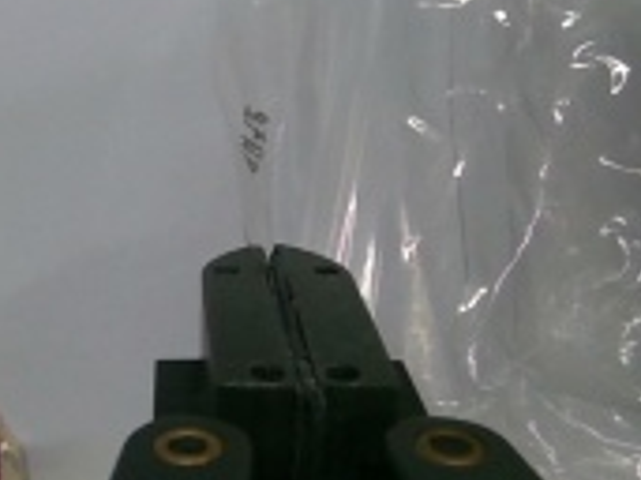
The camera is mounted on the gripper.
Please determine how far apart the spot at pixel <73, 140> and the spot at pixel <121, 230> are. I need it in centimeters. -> ~2.4 cm
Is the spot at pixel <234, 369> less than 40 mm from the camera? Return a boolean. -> false
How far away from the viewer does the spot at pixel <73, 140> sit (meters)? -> ~0.164 m
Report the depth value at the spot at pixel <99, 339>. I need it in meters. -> ~0.144 m
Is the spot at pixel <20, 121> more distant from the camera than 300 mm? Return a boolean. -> false
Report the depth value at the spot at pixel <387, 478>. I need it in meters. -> ~0.074 m
